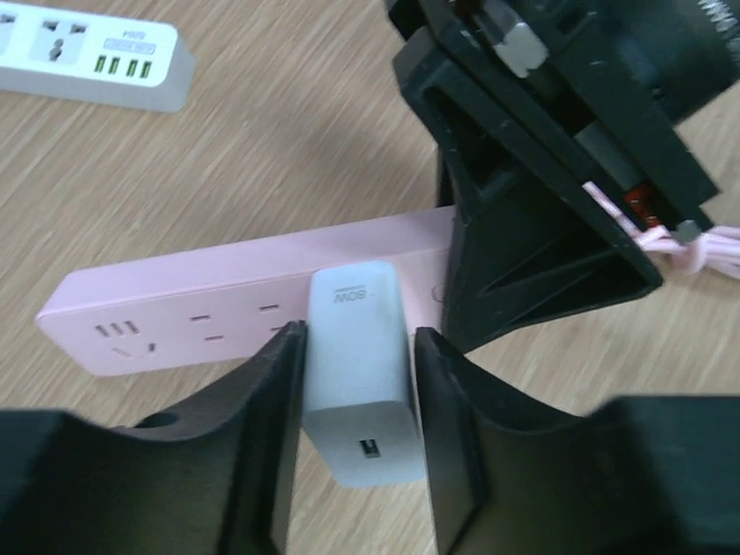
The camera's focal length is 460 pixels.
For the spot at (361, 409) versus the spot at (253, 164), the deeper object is the spot at (253, 164).
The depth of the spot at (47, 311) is 171 mm.
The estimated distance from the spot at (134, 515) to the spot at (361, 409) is 78 mm.
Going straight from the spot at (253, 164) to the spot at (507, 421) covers 282 mm.
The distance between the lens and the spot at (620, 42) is 100 mm.
